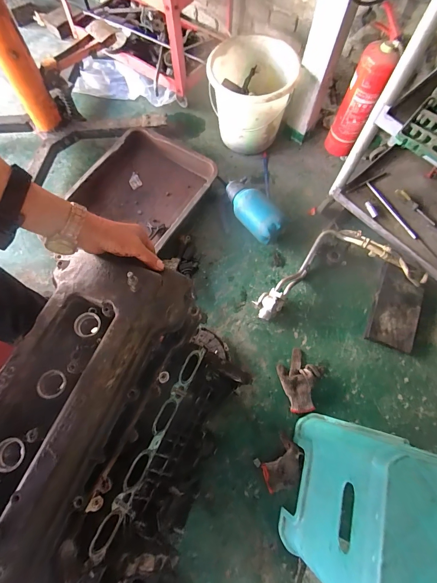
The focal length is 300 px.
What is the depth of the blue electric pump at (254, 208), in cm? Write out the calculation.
Endpoints: (227, 183), (278, 235)
Physical size ≈ 27.6 cm
Apparent size = √((278 − 227)² + (235 − 183)²) = 73 px
Depth = focal length × physical size / apparent size = 300 × 27.6 / 73 = 113.4 cm
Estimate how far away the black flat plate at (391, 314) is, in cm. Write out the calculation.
Endpoints: (398, 269), (380, 344)
Physical size ≈ 27.0 cm
Apparent size = √((398 − 380)² + (344 − 269)²) = 77 px
Depth = focal length × physical size / apparent size = 300 × 27.0 / 77 = 105.2 cm
